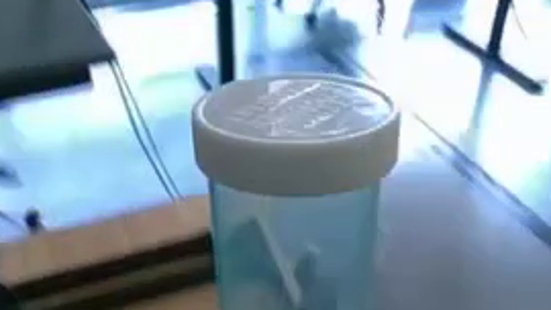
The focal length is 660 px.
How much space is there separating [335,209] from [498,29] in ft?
11.156

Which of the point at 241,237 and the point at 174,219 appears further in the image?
the point at 174,219

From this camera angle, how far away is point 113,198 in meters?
2.380

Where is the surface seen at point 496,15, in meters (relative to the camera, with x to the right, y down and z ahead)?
(1.036, -0.646, 3.277)

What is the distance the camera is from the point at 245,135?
77mm

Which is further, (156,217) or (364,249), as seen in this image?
(156,217)

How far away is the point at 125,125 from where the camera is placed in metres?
2.817

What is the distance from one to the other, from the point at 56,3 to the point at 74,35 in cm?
15.3

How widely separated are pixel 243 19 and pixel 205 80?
70.9 cm

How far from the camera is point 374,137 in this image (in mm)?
77

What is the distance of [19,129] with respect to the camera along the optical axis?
2.769 metres

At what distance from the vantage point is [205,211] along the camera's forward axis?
2.972 feet

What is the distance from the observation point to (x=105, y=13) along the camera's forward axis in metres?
3.815

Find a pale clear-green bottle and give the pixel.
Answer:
(288, 276)

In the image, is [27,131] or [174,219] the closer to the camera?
[174,219]

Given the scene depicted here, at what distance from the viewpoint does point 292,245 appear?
82 mm

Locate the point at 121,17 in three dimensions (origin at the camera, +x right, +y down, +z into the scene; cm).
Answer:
(-87.0, -76.4, 378.1)

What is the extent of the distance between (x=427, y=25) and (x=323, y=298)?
12.072 feet
